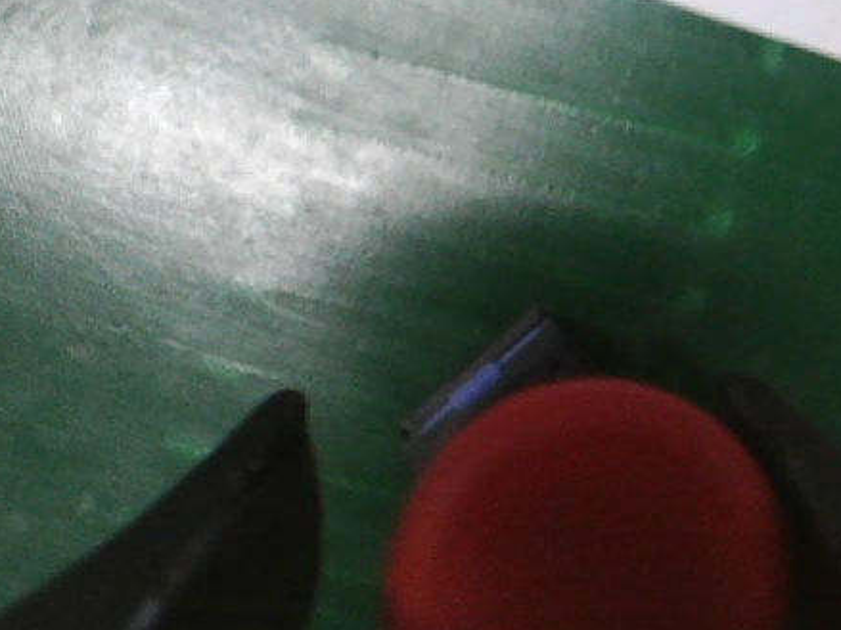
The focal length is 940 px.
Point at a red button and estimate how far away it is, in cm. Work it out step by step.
Pixel: (592, 537)
Edge pixels: (399, 530), (784, 530)
Span in the image = 784 - 399 = 385 px
Physical span ≈ 3.8 cm
Distance from the camera = focal length * physical span / span in the image = 940 * 3.8 / 385 = 9.3 cm
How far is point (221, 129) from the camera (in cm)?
16.4
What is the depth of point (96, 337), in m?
0.161
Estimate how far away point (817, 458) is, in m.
0.092
